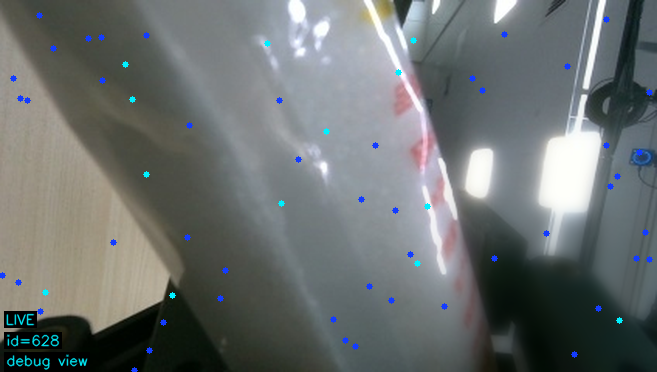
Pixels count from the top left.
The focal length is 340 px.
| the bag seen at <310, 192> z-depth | 1.9 inches. |
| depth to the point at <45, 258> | 7.1 inches. |
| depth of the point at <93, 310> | 8.9 inches. |
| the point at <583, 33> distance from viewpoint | 55.8 inches. |
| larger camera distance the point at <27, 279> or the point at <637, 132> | The point at <637, 132>. |
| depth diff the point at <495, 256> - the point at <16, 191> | -3.4 inches. |
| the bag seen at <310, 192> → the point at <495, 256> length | 1.9 inches. |
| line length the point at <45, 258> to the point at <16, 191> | 1.7 inches. |
